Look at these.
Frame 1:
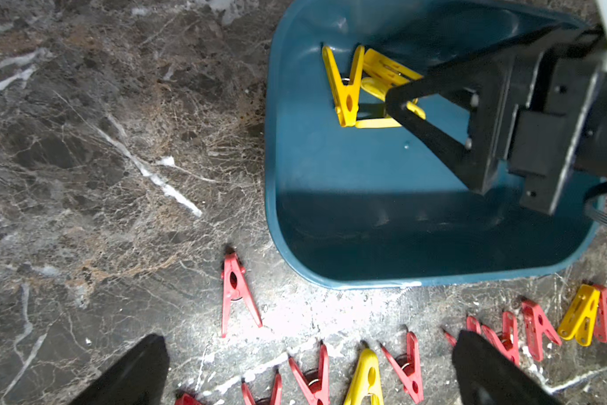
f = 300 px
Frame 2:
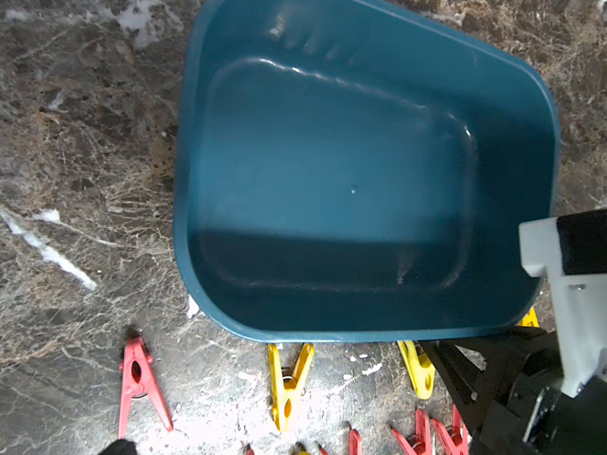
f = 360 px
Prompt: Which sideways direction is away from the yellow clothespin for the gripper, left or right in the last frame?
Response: left

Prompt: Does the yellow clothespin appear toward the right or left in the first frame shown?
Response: right

